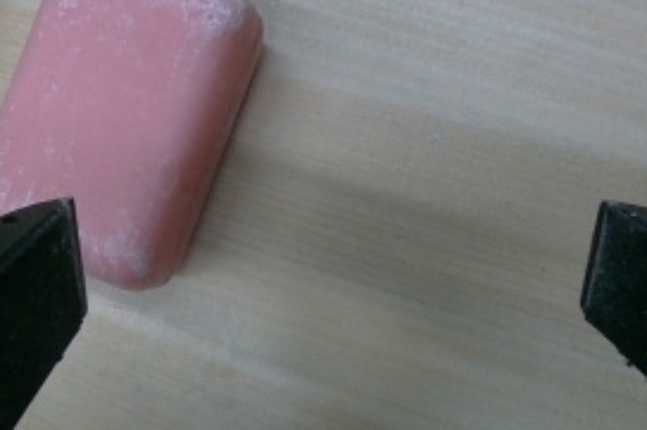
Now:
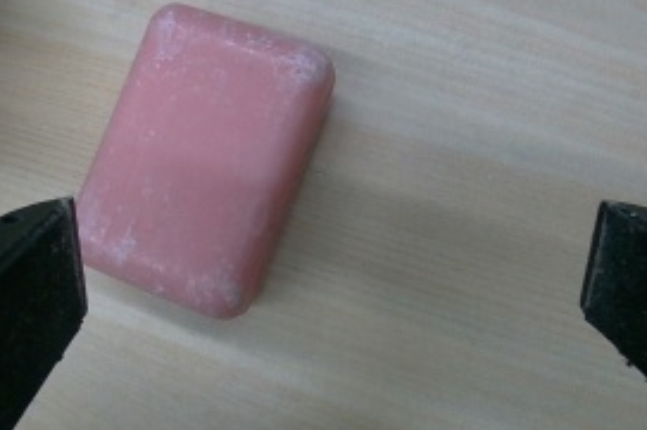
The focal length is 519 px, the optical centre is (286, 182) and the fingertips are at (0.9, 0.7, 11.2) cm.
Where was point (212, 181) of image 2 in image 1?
[117, 139]
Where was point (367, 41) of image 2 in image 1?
out of view
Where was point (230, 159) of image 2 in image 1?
[136, 115]
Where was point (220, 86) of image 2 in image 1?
[126, 35]
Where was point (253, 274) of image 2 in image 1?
[166, 241]
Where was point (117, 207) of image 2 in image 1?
[18, 169]
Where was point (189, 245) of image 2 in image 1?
[92, 209]
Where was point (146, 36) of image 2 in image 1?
out of view
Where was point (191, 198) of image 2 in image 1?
[94, 158]
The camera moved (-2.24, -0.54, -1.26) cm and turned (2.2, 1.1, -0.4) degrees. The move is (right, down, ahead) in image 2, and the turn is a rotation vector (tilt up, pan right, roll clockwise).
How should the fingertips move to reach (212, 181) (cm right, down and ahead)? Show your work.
In image 1: (117, 139)
Lens distortion: small
Corrected for the turn = (117, 139) rotated by (-2.2, -1.1, 0.4) degrees = (107, 158)
Shift in x = 107 - 212 = -105 px
Pixels from centre = 107 - 286 = -179 px
Depth = (focal length * move right - pixels from centre * move ahead) / shift = (519 * (-2.24) - (-179) * (-1.26)) / (-105) = (-1162.56 - 225.54) / (-105) = -1388.1 / (-105) = 13.2 cm
Right of the camera = (x - centre x) * depth / focal length = (212 - 286) * 13.2 / 519 = -1.9 cm
Down from the camera = (y - centre y) * depth / focal length = (181 - 182) * 13.2 / 519 = 0.0 cm
From the fingertips = (right, down, depth) - fingertips = (-1.9, 0.0, 13.2) - (0.9, 0.7, 11.2) = (-2.8, -0.7, 2.0) cm
Between the fingers? no
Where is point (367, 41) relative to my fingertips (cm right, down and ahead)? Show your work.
In image 1: out of view, so can't triangulate
Estimated depth: about 16.1 cm
Right of the camera = (x - centre x) * depth / focal length = (367 - 286) * 16.1 / 519 = 2.5 cm
Down from the camera = (y - centre y) * depth / focal length = (41 - 182) * 16.1 / 519 = -4.4 cm
From the fingertips = (right, down, depth) - fingertips = (2.5, -4.4, 16.1) - (0.9, 0.7, 11.2) = (1.6, -5.1, 4.9) cm
Between the fingers? no
